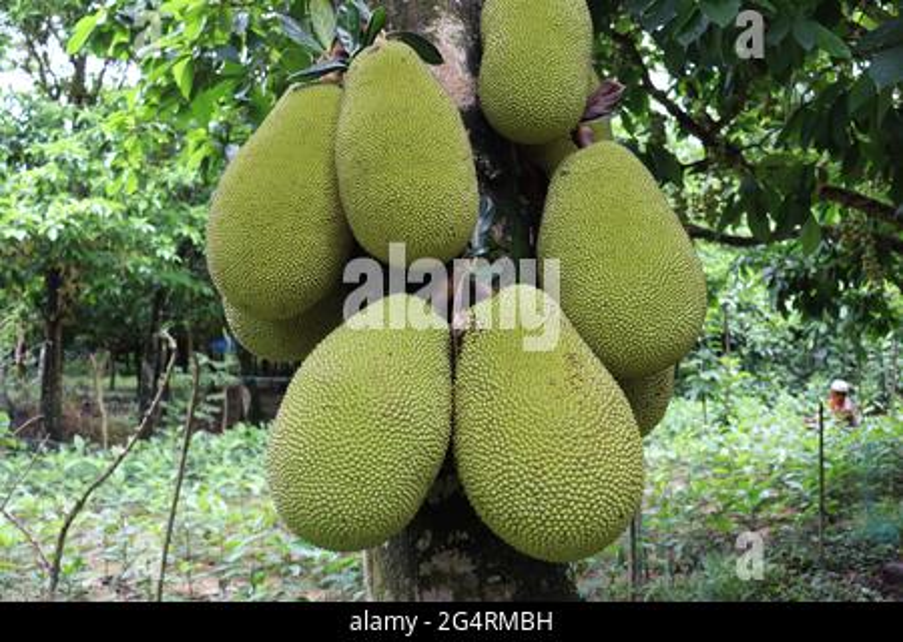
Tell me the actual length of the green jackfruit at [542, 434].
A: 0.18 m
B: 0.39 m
B
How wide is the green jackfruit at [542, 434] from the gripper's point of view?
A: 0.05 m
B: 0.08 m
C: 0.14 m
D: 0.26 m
D
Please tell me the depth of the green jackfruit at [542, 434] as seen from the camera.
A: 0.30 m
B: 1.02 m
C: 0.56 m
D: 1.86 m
D
